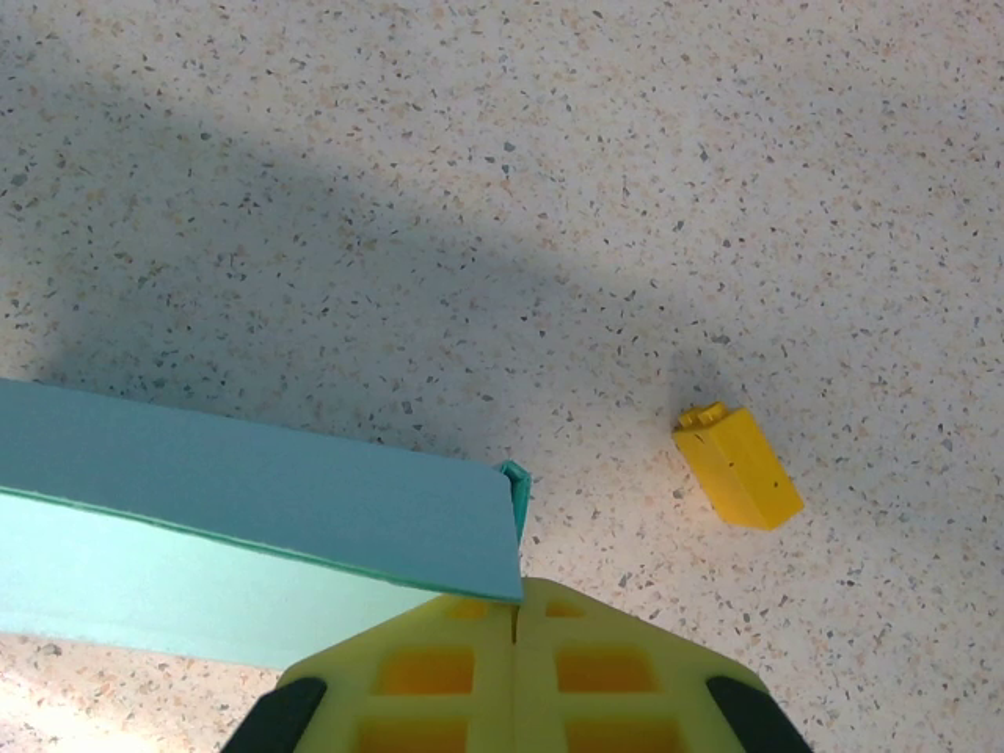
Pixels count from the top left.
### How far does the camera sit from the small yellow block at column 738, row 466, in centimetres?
19.6

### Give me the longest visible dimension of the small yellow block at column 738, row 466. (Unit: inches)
1.8

